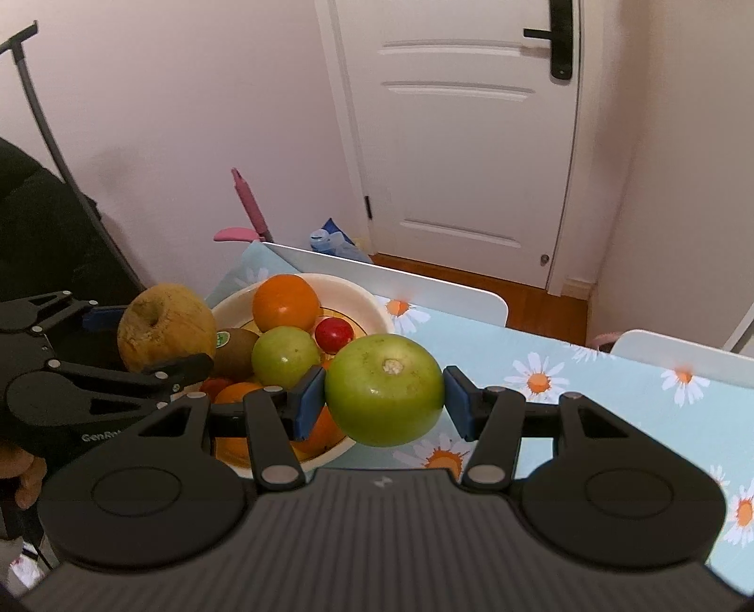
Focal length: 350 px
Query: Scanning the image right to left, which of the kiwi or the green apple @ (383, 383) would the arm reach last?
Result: The kiwi.
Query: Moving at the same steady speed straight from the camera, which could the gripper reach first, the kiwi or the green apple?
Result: The green apple.
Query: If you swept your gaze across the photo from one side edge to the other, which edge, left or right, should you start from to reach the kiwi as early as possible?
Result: Left.
